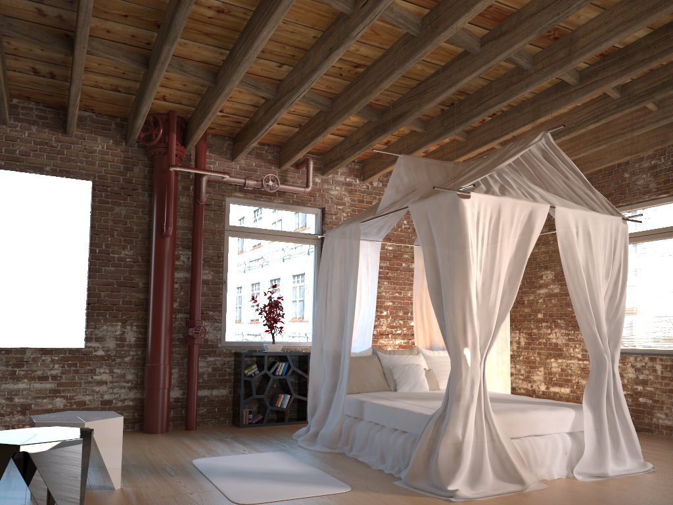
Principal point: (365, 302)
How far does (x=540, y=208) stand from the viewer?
173 inches

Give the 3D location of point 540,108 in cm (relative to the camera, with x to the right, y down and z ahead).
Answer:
(173, -193, 575)

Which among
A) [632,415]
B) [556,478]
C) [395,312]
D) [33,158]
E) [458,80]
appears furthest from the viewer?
[395,312]

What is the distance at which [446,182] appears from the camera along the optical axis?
15.8 ft

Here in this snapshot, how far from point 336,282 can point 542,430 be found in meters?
2.31

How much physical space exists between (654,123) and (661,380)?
2.76m

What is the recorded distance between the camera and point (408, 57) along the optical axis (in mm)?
4638

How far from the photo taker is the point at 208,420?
261 inches

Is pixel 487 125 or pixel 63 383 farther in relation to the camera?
pixel 487 125

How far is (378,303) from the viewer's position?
7.77 meters

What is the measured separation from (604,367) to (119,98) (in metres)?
5.24

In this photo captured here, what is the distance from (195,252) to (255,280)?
35.6 inches

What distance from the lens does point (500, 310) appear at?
4280mm

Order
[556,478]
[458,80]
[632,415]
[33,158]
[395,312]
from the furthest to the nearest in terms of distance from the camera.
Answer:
[395,312] → [632,415] → [33,158] → [458,80] → [556,478]

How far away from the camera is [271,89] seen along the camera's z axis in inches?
219

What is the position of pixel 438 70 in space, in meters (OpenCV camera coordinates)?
(0.65, -2.12, 5.29)

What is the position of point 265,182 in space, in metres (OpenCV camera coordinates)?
(-1.14, -1.36, 6.58)

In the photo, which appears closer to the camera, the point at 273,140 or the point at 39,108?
the point at 39,108

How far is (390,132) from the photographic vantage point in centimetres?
605

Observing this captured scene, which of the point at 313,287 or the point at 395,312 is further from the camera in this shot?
the point at 395,312

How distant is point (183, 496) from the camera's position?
3.78 m

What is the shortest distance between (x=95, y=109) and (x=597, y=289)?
527 centimetres

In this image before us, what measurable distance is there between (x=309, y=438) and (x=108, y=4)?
396 cm
